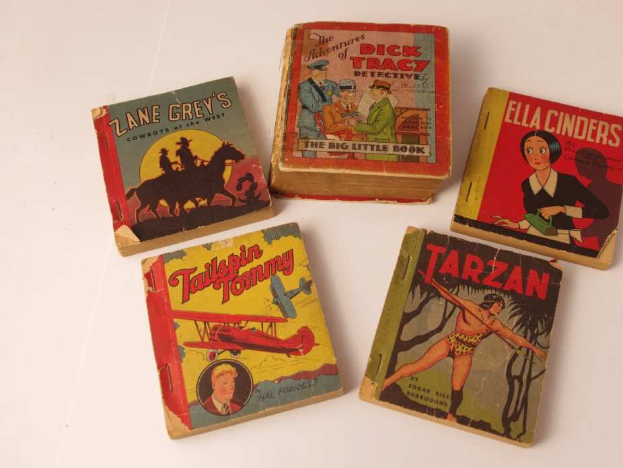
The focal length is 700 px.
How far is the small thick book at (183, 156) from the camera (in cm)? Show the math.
Edges: (104, 182), (254, 143)
Actual size ≈ 9.5 cm
Size in pixels = sqrt((254 - 104)^2 + (182 - 143)^2) = 155 px
Depth = focal length * actual size / size in pixels = 700 * 9.5 / 155 = 42.9 cm
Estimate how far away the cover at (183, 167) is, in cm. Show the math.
Edges: (104, 182), (254, 145)
Actual size ≈ 9.5 cm
Size in pixels = sqrt((254 - 104)^2 + (182 - 145)^2) = 154 px
Depth = focal length * actual size / size in pixels = 700 * 9.5 / 154 = 43.2 cm
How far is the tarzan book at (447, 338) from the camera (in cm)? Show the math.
Edges: (493, 247), (443, 424)
Actual size ≈ 10.0 cm
Size in pixels = sqrt((493 - 443)^2 + (424 - 247)^2) = 184 px
Depth = focal length * actual size / size in pixels = 700 * 10.0 / 184 = 38.0 cm
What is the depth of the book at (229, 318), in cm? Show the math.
Edges: (209, 243), (256, 418)
Actual size ≈ 10.0 cm
Size in pixels = sqrt((256 - 209)^2 + (418 - 243)^2) = 181 px
Depth = focal length * actual size / size in pixels = 700 * 10.0 / 181 = 38.7 cm
